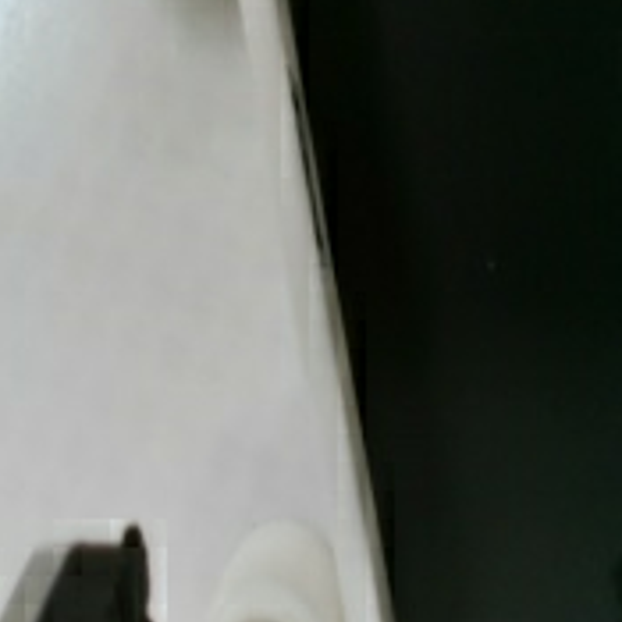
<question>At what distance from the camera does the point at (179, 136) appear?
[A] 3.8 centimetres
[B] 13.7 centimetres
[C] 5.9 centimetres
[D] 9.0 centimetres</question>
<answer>B</answer>
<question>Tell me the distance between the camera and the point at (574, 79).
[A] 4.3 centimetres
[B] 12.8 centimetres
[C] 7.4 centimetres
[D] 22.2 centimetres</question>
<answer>B</answer>
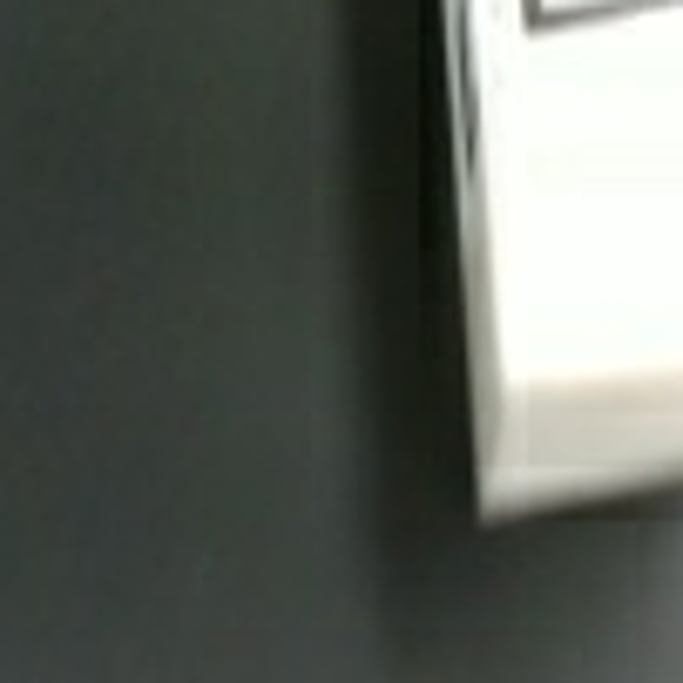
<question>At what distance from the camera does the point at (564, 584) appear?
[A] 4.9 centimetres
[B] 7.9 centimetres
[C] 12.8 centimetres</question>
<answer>C</answer>
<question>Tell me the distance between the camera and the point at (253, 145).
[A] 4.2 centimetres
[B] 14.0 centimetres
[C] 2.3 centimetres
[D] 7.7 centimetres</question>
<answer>B</answer>
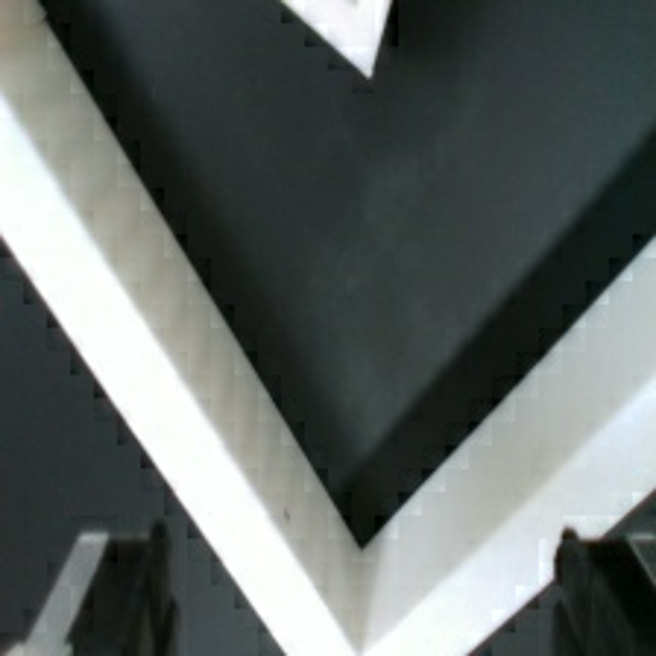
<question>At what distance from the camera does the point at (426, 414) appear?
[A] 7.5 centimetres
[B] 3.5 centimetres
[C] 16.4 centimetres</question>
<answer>C</answer>
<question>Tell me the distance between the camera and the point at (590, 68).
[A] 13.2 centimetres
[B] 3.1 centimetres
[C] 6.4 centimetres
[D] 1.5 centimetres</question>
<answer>A</answer>
